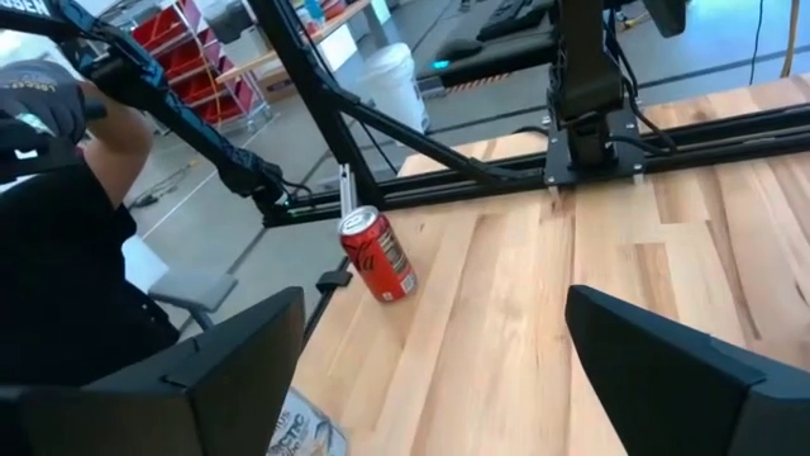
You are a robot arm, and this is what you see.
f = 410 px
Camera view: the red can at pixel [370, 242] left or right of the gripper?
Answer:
Left
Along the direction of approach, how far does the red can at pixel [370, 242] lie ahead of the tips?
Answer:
35.1 cm
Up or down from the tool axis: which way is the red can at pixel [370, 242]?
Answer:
Down
